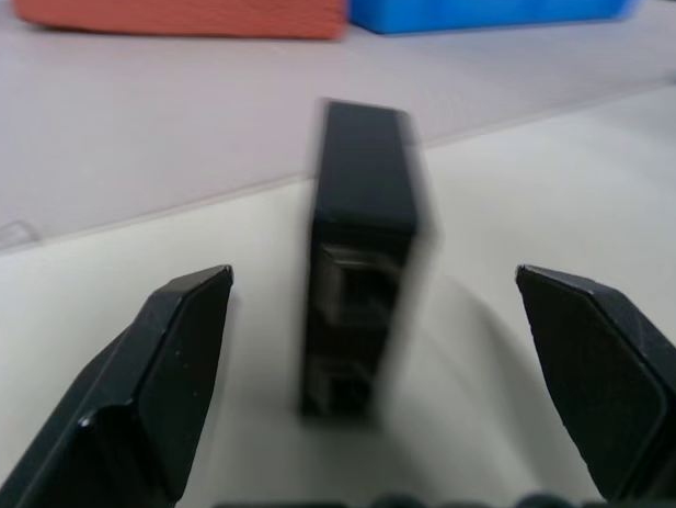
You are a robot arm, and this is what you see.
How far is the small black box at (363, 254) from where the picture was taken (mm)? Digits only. 70
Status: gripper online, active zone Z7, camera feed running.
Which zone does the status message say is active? The active zone is Z7.
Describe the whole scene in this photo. A blurry black block-like object stands on a white surface, between the two dark jaws of a gripper. Behind it is a pale greyish area, with part of a reddish-orange object and part of a blue object at the top edge.
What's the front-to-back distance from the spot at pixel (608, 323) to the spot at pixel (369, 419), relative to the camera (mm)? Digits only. 26
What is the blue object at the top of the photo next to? A reddish-orange object
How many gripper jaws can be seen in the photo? Two gripper jaws can be seen.
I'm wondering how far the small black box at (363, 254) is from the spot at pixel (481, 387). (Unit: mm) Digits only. 54
